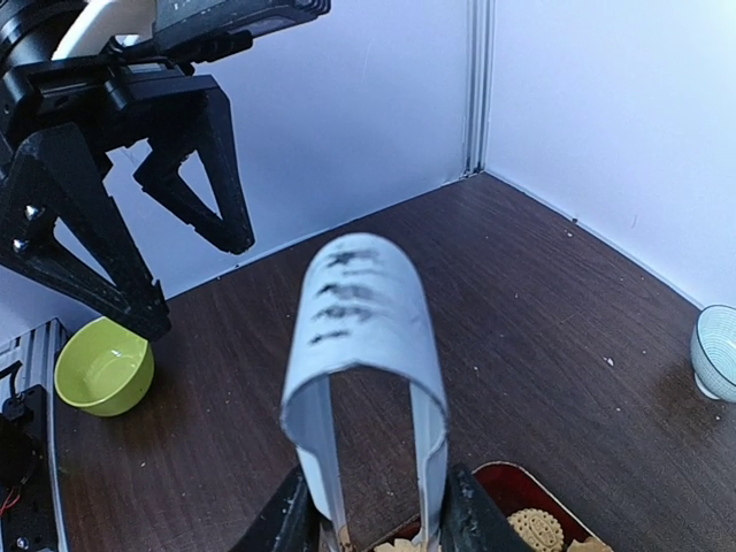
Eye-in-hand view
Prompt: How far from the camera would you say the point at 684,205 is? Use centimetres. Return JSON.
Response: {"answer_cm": 37.6}

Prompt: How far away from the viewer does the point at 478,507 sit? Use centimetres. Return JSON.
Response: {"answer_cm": 6.8}

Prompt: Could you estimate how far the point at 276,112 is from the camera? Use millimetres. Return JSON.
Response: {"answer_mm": 447}

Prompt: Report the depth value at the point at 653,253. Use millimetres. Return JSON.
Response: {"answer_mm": 443}

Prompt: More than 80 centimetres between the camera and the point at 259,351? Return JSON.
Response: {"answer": false}

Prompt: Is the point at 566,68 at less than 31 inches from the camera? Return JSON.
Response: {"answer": true}

